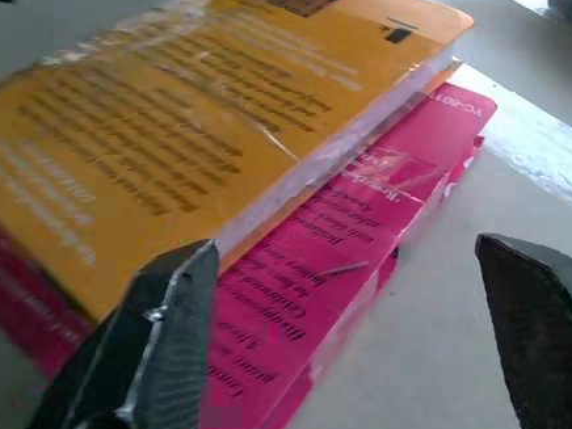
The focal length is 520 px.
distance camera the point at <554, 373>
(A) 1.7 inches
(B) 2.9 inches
B
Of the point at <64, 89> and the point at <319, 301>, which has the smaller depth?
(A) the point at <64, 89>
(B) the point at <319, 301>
B
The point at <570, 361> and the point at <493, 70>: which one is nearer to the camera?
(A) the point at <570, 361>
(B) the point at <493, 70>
A
